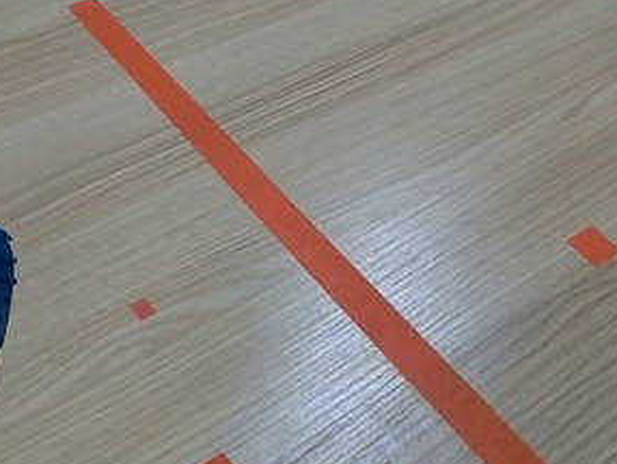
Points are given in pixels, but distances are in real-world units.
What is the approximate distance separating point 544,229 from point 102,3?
309 millimetres

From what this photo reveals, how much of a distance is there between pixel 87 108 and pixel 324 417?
0.228 m

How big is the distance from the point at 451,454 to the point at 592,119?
0.758 feet

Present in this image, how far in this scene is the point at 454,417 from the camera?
0.351 metres

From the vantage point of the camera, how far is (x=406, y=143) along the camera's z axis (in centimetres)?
46.0

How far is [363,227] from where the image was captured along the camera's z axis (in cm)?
41.9

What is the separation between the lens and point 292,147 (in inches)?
17.92

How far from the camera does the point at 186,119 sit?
466mm

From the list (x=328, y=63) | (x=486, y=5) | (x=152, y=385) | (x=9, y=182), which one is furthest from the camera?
(x=486, y=5)

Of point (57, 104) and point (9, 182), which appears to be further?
point (57, 104)

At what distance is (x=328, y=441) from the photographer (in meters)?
0.341

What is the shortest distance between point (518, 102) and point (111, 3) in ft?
0.857

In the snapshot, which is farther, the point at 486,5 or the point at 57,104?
the point at 486,5

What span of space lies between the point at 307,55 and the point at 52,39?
0.155m

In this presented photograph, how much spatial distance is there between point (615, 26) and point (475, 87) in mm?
119

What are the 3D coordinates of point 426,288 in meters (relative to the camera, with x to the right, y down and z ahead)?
(0.054, 0.026, 0.395)

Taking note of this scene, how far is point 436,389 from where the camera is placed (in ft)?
1.181

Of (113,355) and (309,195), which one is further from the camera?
(309,195)

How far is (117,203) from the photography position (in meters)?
0.422

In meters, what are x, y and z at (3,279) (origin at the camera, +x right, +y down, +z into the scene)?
(-0.040, 0.006, 0.110)

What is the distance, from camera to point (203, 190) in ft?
1.410

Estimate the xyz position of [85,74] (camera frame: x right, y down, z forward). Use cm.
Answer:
(-13.0, -9.2, 48.9)

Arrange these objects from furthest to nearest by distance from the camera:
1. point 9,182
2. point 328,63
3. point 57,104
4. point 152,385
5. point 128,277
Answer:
point 328,63 → point 57,104 → point 9,182 → point 128,277 → point 152,385
